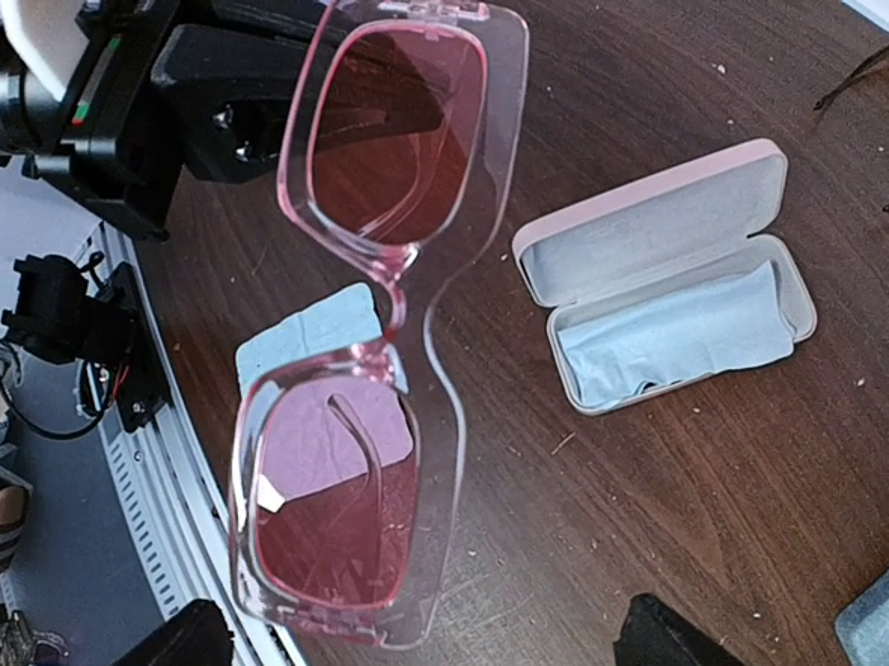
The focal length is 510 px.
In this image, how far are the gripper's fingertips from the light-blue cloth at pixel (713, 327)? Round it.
About 26 cm.
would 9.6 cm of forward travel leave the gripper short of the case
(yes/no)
Yes.
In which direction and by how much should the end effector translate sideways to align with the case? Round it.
Right 15 cm.
